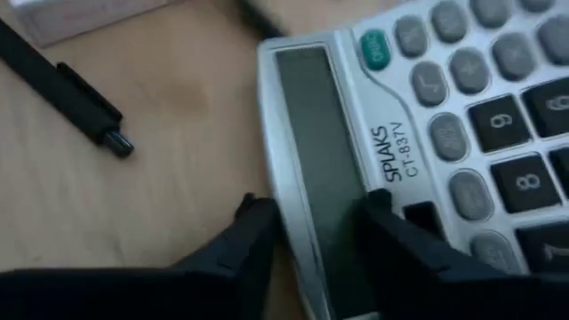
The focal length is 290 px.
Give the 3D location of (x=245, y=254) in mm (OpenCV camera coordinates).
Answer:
(-9, 21, 65)

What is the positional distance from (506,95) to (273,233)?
0.278 feet

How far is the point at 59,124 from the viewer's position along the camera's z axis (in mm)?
97

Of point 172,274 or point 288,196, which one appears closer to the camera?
point 172,274

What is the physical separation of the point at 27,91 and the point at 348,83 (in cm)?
11.0

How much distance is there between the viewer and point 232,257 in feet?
0.21

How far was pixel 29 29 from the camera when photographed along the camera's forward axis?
0.10m

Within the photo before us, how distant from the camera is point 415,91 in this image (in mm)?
97

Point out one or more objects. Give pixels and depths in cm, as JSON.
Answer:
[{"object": "black pen", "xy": [72, 98], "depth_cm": 9.5}]

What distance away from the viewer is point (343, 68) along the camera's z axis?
0.335 feet

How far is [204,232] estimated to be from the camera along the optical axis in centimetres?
10.0

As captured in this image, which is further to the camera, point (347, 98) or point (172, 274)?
point (347, 98)

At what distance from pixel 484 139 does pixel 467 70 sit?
2.3cm

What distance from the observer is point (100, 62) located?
0.356 feet

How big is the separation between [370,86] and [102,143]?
3.71 inches

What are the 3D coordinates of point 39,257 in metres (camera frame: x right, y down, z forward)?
(-0.072, 0.028, 0.084)

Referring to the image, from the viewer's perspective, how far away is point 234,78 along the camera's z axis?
12.4 centimetres
